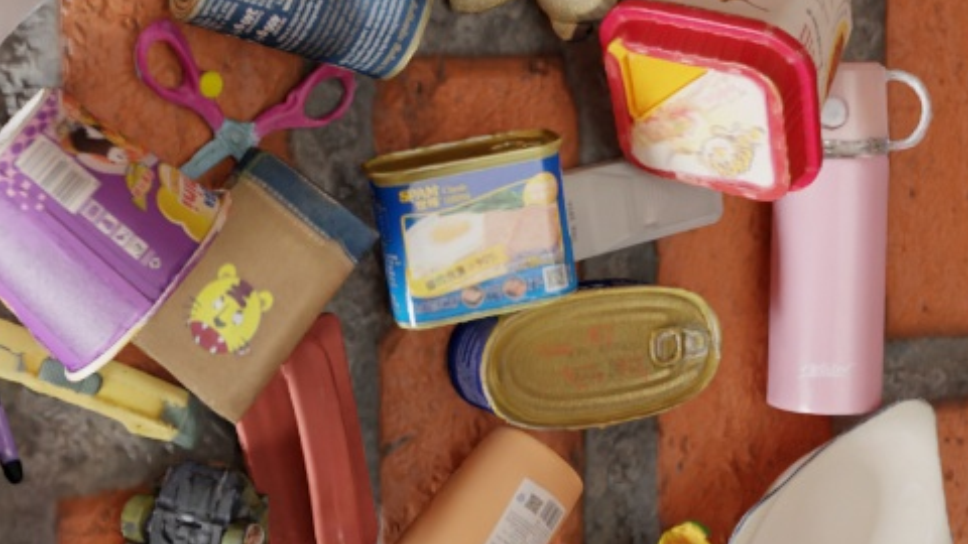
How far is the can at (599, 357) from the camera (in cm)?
99.7
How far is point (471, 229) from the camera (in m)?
0.919
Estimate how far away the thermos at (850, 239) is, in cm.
105.3
